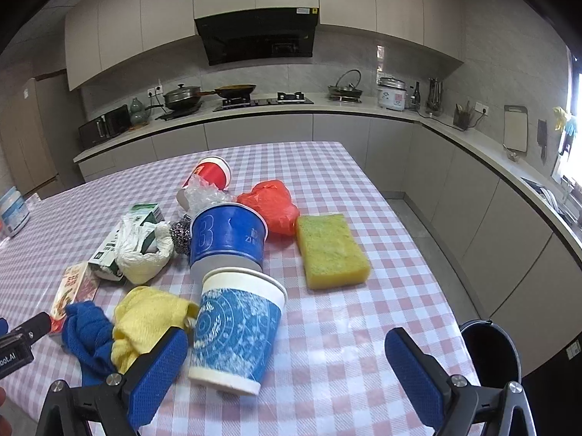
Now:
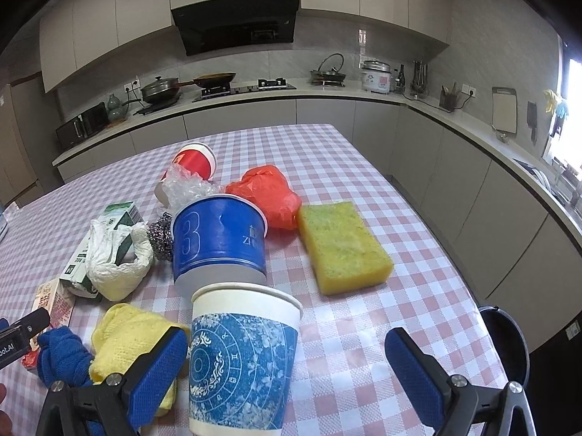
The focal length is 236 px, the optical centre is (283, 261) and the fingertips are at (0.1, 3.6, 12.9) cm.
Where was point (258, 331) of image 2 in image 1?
[248, 302]
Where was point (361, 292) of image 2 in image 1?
[342, 289]
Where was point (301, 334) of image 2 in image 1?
[287, 317]
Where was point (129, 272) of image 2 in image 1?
[152, 260]
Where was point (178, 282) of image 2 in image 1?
[193, 269]
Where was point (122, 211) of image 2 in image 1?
[147, 210]
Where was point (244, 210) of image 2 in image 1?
[248, 216]
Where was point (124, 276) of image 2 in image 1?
[148, 263]
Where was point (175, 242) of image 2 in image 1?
[193, 238]
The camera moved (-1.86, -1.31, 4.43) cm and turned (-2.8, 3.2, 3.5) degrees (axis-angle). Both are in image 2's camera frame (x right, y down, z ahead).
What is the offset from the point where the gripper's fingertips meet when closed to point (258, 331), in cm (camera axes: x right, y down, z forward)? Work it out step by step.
In image 1: (248, 302)
Lens distortion: small
Corrected for the turn = (248, 302) rotated by (2.8, -3.2, -3.5) degrees = (237, 293)
Disparity in y = 293 - 331 = -38 px
Pixels from centre = 293 - 261 = 32 px
Depth = (focal length · move down - pixels from centre · move ahead) / disparity = (236 · (-1.31) - 32 · 4.43) / (-38) = (-309.16 - 141.76) / (-38) = -450.92 / (-38) = 11.9 cm
Right of the camera ≈ -1.3 cm
Down from the camera ≈ 3.7 cm
Offset = (right, down, depth) - fingertips = (-1.3, 3.7, 11.9) - (0.1, 3.6, 12.9) = (-1.4, 0.1, -1.0) cm
Between the fingers? yes
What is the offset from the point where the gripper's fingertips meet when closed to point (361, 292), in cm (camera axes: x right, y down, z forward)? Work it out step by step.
In image 1: (342, 289)
Lens distortion: small
Corrected for the turn = (342, 289) rotated by (2.8, -3.2, -3.5) degrees = (329, 274)
Disparity in x = 329 - 361 = -32 px
Pixels from centre = 329 - 283 = 46 px
Depth = (focal length · move right - pixels from centre · move ahead) / disparity = (236 · (-1.86) - 46 · 4.43) / (-32) = (-438.96 - 203.78) / (-32) = -642.74 / (-32) = 20.1 cm
Right of the camera ≈ 6.9 cm
Down from the camera ≈ 2.8 cm
Offset = (right, down, depth) - fingertips = (6.9, 2.8, 20.1) - (0.1, 3.6, 12.9) = (6.8, -0.8, 7.2) cm
Between the fingers? no
